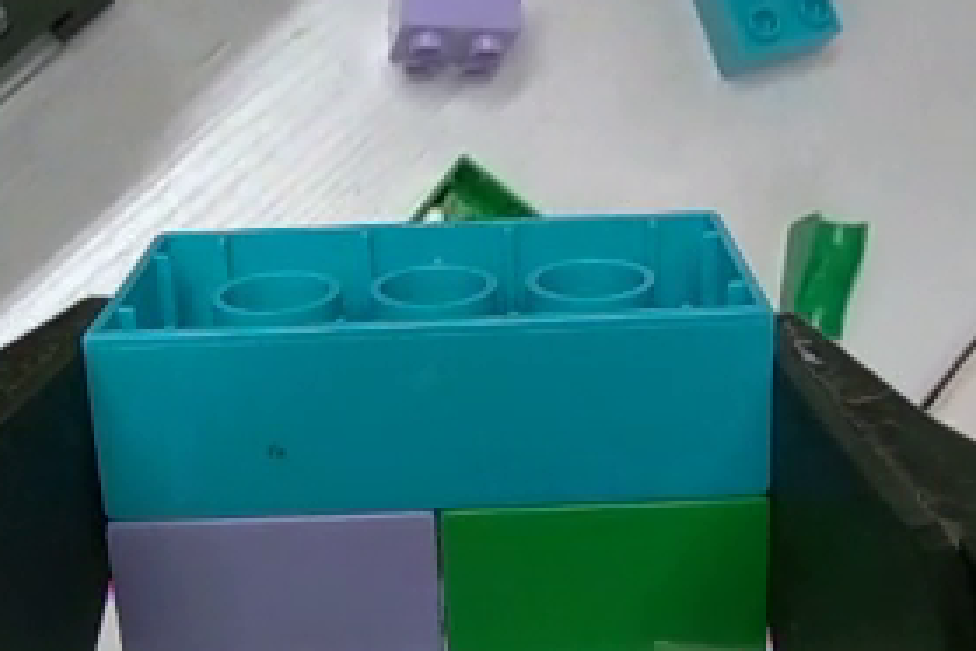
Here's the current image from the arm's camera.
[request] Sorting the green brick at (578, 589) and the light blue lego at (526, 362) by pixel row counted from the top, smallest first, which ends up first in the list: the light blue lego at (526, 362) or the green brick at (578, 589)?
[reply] The light blue lego.
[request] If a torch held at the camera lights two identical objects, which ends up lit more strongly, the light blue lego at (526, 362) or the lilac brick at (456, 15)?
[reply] The light blue lego.
